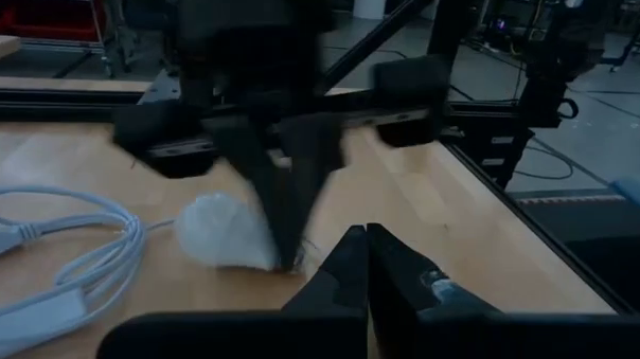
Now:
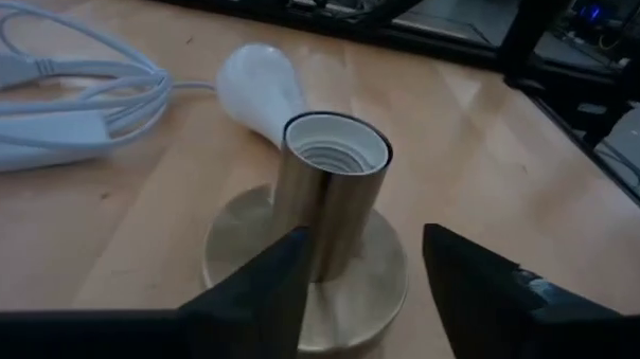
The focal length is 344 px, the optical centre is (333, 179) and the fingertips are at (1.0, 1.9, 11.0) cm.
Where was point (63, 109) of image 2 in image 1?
[42, 299]
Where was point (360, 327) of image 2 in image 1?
out of view
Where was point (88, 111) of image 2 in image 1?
[65, 293]
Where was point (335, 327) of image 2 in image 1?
out of view
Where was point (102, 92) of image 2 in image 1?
[78, 267]
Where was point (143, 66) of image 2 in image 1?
[118, 215]
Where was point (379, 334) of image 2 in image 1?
out of view
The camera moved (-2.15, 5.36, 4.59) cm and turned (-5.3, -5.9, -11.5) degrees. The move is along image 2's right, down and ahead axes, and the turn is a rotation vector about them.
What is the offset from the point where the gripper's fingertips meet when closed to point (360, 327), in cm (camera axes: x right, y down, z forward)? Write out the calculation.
In image 1: out of view, so can't triangulate
Depth ≈ 14.2 cm
Right of the camera = (x - centre x) * depth / focal length = (360 - 333) * 14.2 / 344 = 1.1 cm
Down from the camera = (y - centre y) * depth / focal length = (327 - 179) * 14.2 / 344 = 6.1 cm
From the fingertips = (right, down, depth) - fingertips = (1.1, 6.1, 14.2) - (1.0, 1.9, 11.0) = (0.1, 4.2, 3.2) cm
Between the fingers? no
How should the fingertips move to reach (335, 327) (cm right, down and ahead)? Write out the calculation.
In image 1: out of view, so can't triangulate
Depth ≈ 13.9 cm
Right of the camera = (x - centre x) * depth / focal length = (335 - 333) * 13.9 / 344 = 0.1 cm
Down from the camera = (y - centre y) * depth / focal length = (327 - 179) * 13.9 / 344 = 6.0 cm
From the fingertips = (right, down, depth) - fingertips = (0.1, 6.0, 13.9) - (1.0, 1.9, 11.0) = (-0.9, 4.1, 2.9) cm
Between the fingers? no
